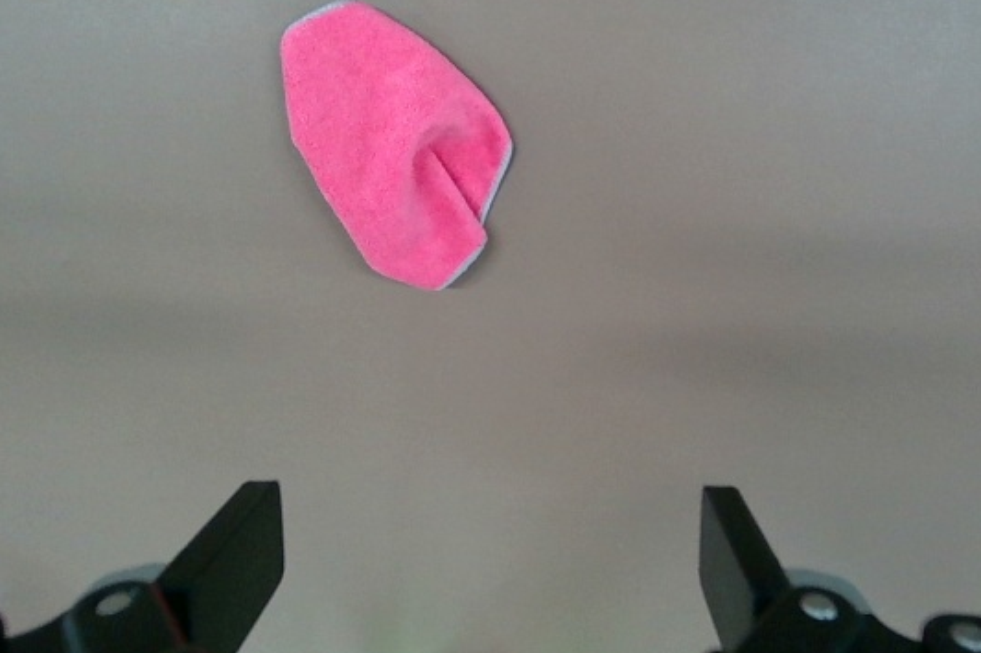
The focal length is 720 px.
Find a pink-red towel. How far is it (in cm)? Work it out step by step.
Location: (403, 146)
Endpoints: (316, 11), (478, 257)
Size in the image = √((478 - 316)² + (257 - 11)²) = 295 px
Real size ≈ 22.3 cm
Distance from the camera = focal length · real size / size in the image = 720 · 22.3 / 295 = 54.4 cm
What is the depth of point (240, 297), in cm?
58.6
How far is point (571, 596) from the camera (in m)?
0.656
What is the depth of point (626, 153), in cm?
56.6
